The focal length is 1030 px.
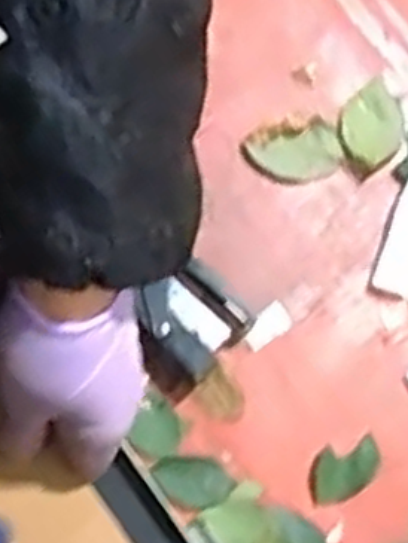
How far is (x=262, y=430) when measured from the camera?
20.55 inches

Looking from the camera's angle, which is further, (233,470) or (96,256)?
(233,470)

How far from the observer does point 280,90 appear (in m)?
0.571

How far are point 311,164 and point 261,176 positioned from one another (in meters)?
0.028

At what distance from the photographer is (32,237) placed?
14.82 inches

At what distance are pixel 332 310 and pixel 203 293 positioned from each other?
0.240 ft

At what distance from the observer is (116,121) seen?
369mm

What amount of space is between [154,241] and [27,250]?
51mm

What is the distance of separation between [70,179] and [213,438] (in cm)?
19.7

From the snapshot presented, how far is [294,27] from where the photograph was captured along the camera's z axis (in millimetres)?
582

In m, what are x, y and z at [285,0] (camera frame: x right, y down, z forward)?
(0.044, -0.148, 0.586)

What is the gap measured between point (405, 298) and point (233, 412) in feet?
0.361

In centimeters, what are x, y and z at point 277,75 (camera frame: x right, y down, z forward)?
(3.9, -10.6, 57.3)

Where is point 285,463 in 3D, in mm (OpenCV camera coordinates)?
(41, 98, 520)

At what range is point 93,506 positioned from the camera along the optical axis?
47.3cm

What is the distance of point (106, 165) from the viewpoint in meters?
0.366

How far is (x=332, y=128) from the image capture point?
1.853ft

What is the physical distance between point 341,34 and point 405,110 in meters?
0.056

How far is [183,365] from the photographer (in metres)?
0.510

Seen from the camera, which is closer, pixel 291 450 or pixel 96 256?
pixel 96 256

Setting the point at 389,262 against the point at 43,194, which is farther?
the point at 389,262
